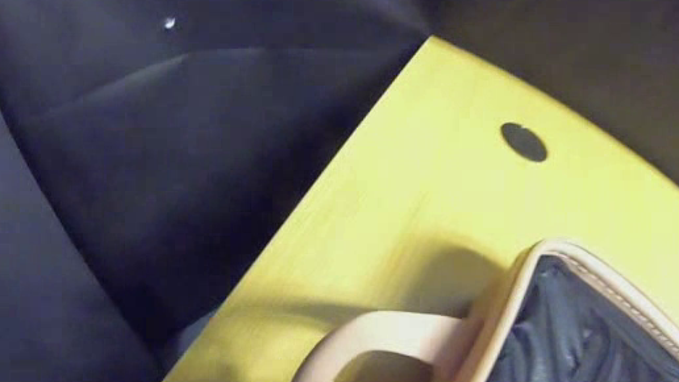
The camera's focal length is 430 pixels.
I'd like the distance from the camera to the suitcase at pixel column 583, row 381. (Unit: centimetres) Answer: 20.0 centimetres
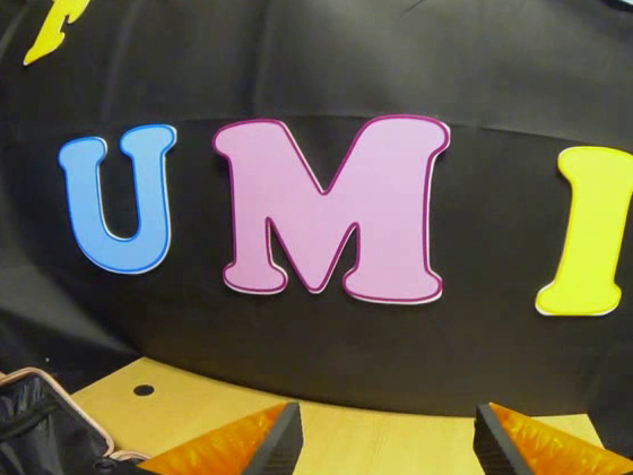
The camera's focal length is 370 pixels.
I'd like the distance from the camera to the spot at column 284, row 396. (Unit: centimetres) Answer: 69.9 centimetres
